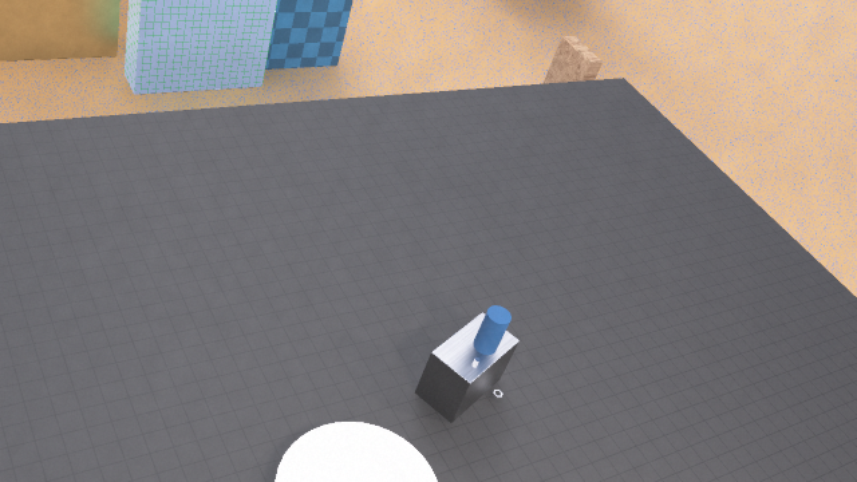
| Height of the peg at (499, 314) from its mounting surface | 45 mm |
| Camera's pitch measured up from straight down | 51 degrees |
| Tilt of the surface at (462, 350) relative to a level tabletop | 0 degrees |
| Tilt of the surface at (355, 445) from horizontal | 24 degrees |
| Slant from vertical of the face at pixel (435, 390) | 0 degrees |
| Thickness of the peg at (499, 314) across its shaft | 24 mm |
